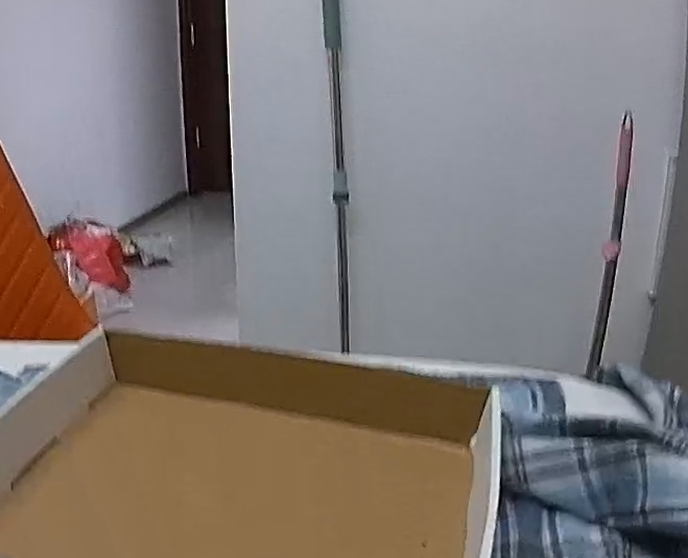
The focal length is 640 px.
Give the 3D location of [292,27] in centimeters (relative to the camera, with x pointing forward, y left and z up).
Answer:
(129.0, 9.5, 54.0)

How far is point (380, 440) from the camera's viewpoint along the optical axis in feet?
1.127

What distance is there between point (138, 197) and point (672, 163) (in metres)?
3.028

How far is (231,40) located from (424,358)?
0.836 m

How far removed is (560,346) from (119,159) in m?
2.717

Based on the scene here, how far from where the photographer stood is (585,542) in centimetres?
28.0

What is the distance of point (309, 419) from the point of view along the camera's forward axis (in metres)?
0.360

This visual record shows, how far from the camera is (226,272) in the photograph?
2884mm

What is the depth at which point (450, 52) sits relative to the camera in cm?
125.8

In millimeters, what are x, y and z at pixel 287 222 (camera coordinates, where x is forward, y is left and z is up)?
(1430, 123, 127)

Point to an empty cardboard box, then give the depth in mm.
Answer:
(243, 512), 287 mm

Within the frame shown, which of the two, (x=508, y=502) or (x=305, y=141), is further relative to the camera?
(x=305, y=141)

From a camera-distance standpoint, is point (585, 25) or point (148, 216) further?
point (148, 216)

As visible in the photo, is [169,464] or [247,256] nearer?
[169,464]

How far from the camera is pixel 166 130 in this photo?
388.5 cm

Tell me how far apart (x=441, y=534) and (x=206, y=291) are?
2475 millimetres

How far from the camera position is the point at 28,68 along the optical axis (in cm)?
248.0

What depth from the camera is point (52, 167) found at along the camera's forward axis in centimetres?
274.2
